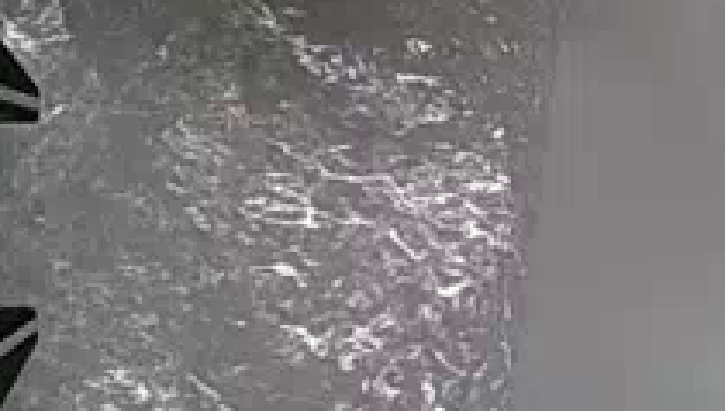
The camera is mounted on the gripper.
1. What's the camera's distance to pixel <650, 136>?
0.28 m
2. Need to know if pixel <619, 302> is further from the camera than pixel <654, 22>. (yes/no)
no
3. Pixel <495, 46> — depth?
0.27 m
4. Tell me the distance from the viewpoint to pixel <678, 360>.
0.25 m
